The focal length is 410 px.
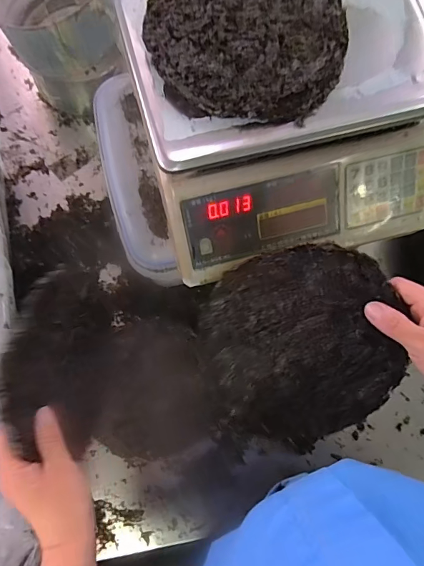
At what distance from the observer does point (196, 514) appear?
1.961 ft

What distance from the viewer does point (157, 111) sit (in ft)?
1.45

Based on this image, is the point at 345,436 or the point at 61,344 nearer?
the point at 61,344

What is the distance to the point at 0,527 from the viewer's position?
40.5cm

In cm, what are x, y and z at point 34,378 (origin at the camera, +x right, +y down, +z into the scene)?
(-15.3, 8.3, 33.7)

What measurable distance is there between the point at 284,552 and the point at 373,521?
2.33 inches

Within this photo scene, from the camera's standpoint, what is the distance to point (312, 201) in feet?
1.60

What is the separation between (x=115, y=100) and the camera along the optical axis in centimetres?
59.8

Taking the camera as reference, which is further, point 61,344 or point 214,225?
point 214,225

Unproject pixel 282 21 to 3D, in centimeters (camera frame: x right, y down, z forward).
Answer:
(7.3, -27.1, 46.2)

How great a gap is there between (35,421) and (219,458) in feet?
1.21

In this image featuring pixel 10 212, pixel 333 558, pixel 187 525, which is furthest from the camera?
pixel 10 212

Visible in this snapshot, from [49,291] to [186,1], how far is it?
33.7 cm

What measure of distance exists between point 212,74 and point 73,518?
17.19 inches

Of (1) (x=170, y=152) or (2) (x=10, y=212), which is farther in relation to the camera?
(2) (x=10, y=212)

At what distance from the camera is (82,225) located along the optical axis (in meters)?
0.70

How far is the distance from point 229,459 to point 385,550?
0.43 meters

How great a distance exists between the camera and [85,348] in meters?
0.42

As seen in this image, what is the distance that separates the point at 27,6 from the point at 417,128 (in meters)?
0.66

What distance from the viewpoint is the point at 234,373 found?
42.7cm

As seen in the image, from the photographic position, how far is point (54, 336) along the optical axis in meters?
0.36

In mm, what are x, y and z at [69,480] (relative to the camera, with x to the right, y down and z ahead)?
(-122, 169, 326)

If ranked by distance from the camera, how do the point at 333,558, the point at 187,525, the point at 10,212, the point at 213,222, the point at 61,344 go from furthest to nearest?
the point at 10,212 → the point at 187,525 → the point at 213,222 → the point at 61,344 → the point at 333,558
